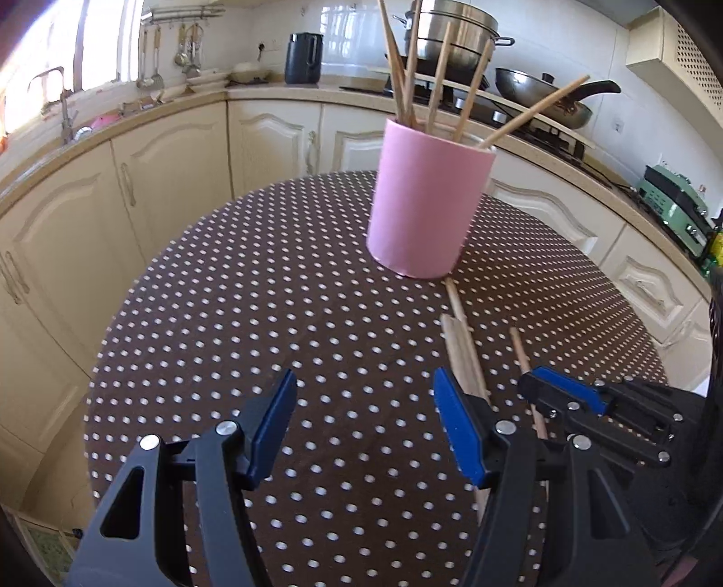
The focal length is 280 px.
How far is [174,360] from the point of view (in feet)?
0.456

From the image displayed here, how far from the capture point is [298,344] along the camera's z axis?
6.41 inches

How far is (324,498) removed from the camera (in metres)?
0.107

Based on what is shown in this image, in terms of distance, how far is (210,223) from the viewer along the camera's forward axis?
0.227m

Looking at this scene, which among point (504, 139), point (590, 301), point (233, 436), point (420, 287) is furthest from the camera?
point (504, 139)

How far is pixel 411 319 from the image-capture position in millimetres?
187

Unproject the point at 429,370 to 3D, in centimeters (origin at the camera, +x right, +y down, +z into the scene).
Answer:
(4.0, 4.1, 16.3)

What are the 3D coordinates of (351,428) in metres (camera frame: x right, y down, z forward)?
(-0.006, 0.066, 0.134)

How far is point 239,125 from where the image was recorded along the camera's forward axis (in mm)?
732

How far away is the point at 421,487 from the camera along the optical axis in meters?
0.116

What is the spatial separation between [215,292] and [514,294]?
24.4 centimetres

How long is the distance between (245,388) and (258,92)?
2.847 ft

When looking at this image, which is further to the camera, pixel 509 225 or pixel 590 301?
pixel 509 225

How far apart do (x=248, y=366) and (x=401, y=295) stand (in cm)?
11.6

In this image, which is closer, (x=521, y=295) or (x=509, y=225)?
(x=521, y=295)

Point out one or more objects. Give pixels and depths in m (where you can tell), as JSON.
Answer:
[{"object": "sink", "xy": [47, 160]}, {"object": "steel pot", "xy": [457, 27]}, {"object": "wok", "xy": [542, 90]}, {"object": "dotted table", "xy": [270, 316], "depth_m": 0.173}, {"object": "pink holder", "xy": [427, 208], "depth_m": 0.172}, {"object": "chopsticks", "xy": [465, 352], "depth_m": 0.172}]

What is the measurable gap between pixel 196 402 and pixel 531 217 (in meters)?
0.453

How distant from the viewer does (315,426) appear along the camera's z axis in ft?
0.433
